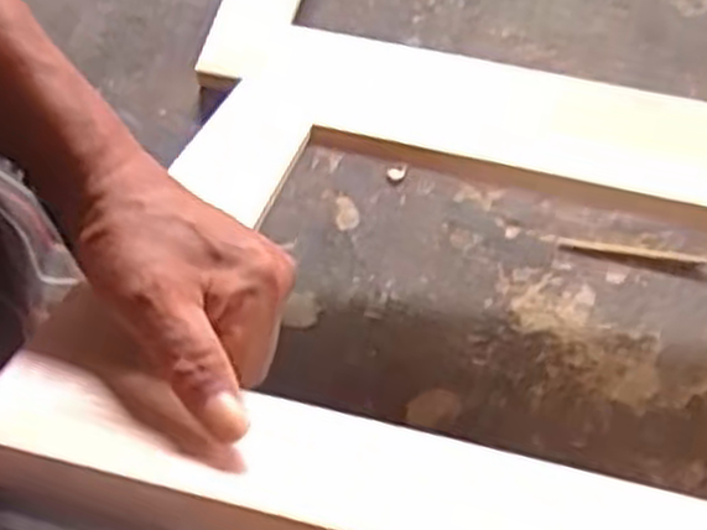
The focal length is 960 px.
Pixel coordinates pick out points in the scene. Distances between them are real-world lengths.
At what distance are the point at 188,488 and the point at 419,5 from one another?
578mm

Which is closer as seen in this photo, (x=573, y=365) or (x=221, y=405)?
(x=221, y=405)

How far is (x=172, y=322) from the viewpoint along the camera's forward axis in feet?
1.186

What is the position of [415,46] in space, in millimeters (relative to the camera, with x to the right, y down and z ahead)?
(50, -177, 785)

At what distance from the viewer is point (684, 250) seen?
704 millimetres

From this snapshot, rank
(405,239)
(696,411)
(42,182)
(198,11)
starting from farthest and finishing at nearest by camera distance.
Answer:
(198,11)
(405,239)
(696,411)
(42,182)

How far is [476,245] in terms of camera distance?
715mm

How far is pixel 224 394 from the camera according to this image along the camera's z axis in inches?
13.99

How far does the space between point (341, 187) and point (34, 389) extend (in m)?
0.400

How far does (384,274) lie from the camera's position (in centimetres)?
70.6

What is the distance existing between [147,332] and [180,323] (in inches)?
0.51

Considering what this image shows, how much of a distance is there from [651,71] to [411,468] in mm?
526

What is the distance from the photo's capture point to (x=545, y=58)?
789 millimetres

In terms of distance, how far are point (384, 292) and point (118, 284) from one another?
13.73 inches

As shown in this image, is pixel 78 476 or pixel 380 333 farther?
pixel 380 333

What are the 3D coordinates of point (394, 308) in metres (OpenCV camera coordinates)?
(0.029, 0.032, 0.692)

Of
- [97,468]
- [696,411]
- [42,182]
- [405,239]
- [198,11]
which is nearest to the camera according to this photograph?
[97,468]

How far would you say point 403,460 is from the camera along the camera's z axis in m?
0.371

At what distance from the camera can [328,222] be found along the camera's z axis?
0.729m

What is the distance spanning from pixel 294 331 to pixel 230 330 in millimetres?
300

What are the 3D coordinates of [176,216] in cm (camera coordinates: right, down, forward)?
(-7.2, -2.0, 39.0)

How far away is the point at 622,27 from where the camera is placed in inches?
31.88

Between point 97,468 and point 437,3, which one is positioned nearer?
point 97,468
